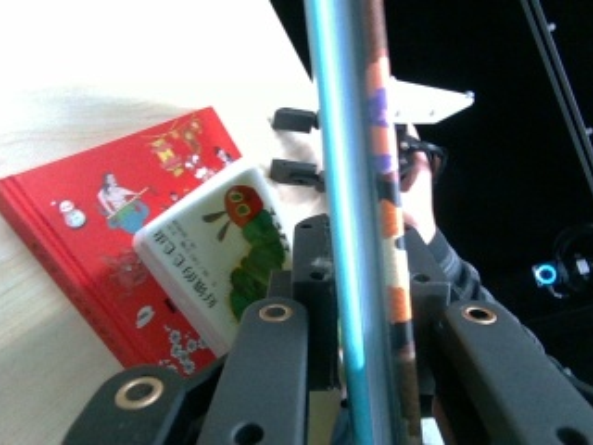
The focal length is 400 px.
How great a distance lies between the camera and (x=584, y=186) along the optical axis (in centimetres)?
109.1

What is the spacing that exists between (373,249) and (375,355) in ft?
0.059

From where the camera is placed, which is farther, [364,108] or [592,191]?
[592,191]

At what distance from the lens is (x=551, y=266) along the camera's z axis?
1.198 metres

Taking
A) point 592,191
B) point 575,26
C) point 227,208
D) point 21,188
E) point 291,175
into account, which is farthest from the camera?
point 592,191

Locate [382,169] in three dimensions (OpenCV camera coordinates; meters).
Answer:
(0.014, -0.009, 0.066)

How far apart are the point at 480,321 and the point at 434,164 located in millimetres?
326

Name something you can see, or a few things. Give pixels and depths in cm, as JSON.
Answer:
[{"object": "red book", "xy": [82, 241], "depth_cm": 19.2}, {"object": "white caterpillar book", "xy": [210, 251], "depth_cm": 24.2}]

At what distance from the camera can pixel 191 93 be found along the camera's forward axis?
1.041ft

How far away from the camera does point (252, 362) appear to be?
6.0 centimetres

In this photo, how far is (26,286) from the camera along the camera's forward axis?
0.176 metres

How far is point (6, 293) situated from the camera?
0.556 feet

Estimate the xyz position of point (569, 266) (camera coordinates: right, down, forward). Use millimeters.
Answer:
(832, 133, 1176)

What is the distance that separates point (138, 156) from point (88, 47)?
0.255ft

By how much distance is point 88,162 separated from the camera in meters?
0.209

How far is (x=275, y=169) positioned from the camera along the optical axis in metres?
0.355

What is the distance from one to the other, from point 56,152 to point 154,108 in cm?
8.6

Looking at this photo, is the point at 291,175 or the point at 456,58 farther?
the point at 456,58
